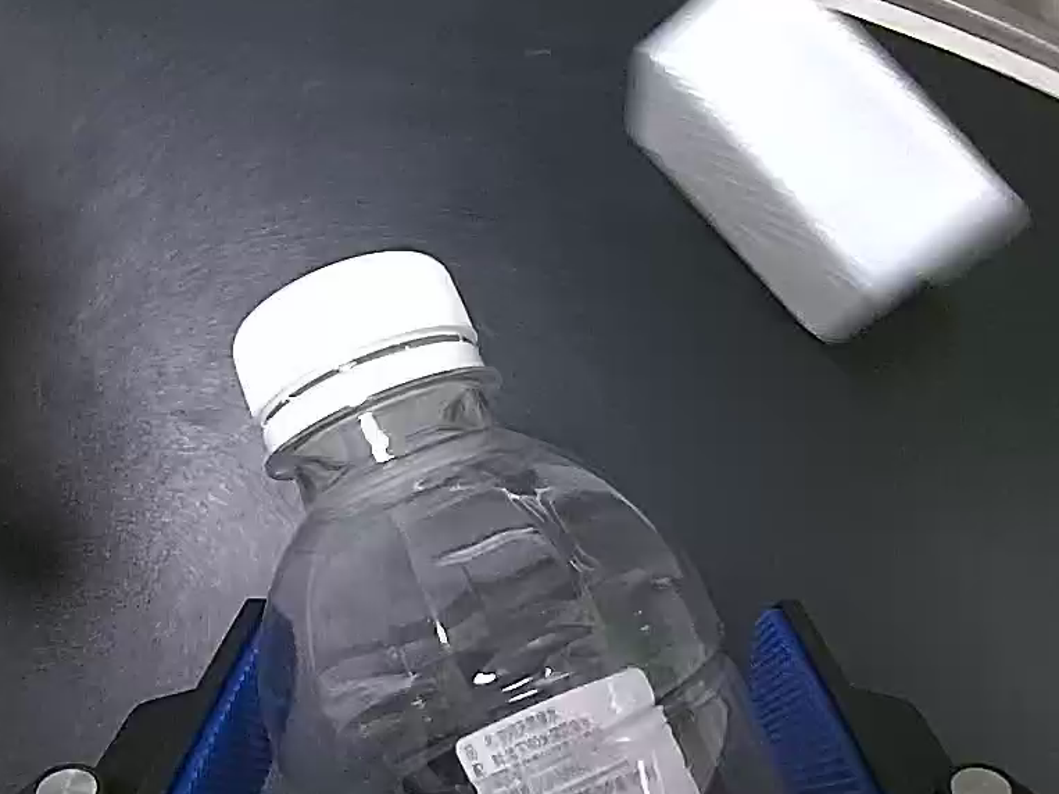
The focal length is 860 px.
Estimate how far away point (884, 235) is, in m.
0.157
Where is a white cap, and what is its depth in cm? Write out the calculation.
Position in the image: (358, 328)
Edge pixels: (240, 384), (457, 292)
Span in pixels = √((457 − 240)² + (384 − 292)²) = 236 px
True span ≈ 3.2 cm
Depth = focal length × true span ÷ span in pixels = 860 × 3.2 ÷ 236 = 11.7 cm
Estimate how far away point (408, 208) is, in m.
0.188
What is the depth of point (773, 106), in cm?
16.2
